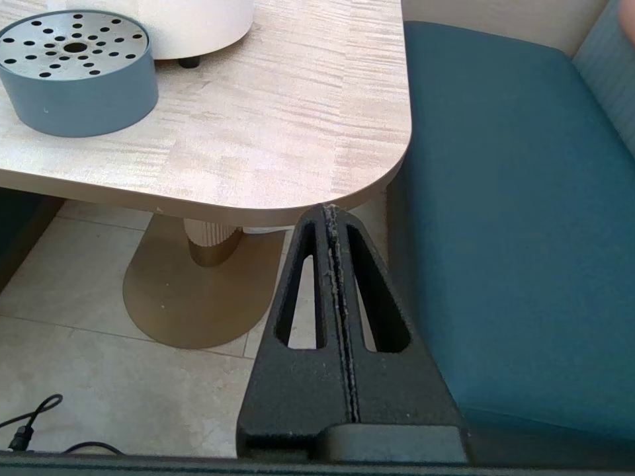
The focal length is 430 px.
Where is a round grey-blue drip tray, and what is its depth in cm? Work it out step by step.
Location: (75, 72)
Endpoints: (3, 86), (153, 59)
Size in pixels = √((153 − 3)² + (86 − 59)²) = 152 px
True size ≈ 11.2 cm
Distance = focal length × true size / size in pixels = 430 × 11.2 / 152 = 31.7 cm
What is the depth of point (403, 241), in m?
0.84
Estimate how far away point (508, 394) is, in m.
0.57
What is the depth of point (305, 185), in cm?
33.4
